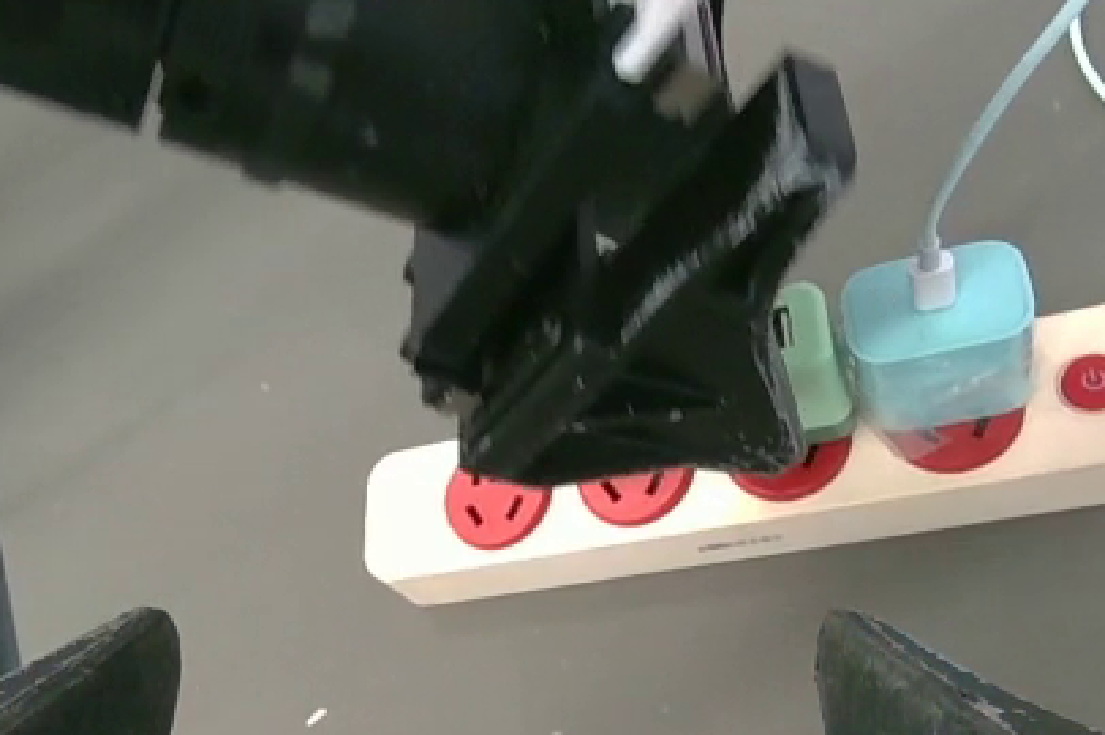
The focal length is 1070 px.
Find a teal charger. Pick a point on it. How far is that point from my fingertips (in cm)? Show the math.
Where the fingertips would meet: pixel (495, 638), depth ~ 14.9 cm
Teal charger: pixel (948, 363), depth ~ 25.4 cm
Forward = object depth - fingertip depth = 25.4 - 14.9 = 10.5 cm
Right of the fingertips ~ 10.6 cm
Down from the fingertips ~ -5.1 cm
Distance = sqrt(forward**2 + right**2 + down**2) = sqrt(10.5**2 + 10.6**2 + (-5.1)**2) = 15.8 cm
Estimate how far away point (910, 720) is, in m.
0.116
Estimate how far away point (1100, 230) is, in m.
0.320
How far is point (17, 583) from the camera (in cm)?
45.3
